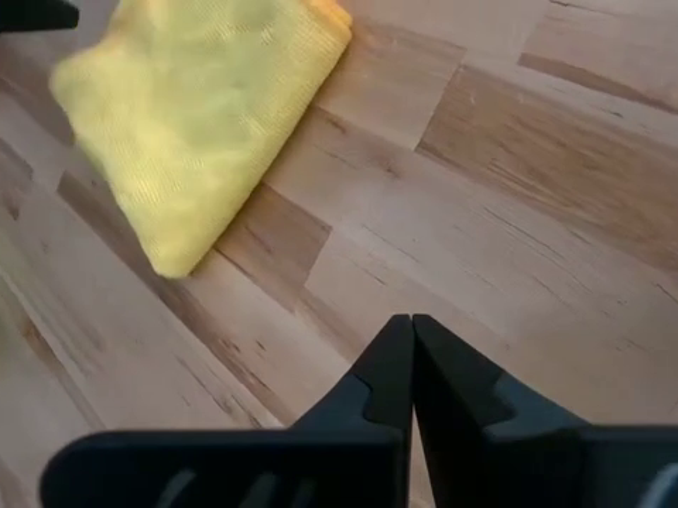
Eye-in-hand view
Question: Looking at this photo, what's the depth of the surface at (260, 412)? No need to be exact.
Answer: 21 centimetres

Question: How far is the surface at (293, 85) located from the surface at (65, 313)? No need to be exact.
Answer: 23 centimetres

Question: Is it more than 40 centimetres from the camera to the surface at (120, 291)? Reply YES or NO.
Answer: NO

Question: Estimate the camera's range to the surface at (606, 28). No need to be exact.
Answer: 15 centimetres

